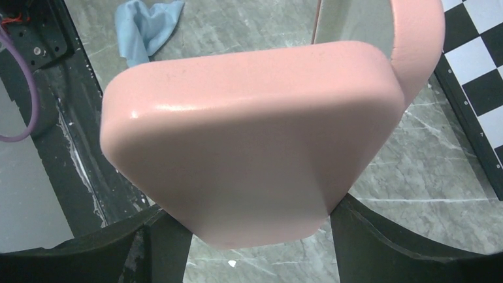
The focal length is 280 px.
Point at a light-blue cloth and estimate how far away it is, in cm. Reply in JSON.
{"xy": [144, 24], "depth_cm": 32.7}
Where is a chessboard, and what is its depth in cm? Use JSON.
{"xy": [490, 70], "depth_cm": 27.5}
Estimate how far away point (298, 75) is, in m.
0.06
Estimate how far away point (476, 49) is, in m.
0.28
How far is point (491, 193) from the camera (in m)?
0.30
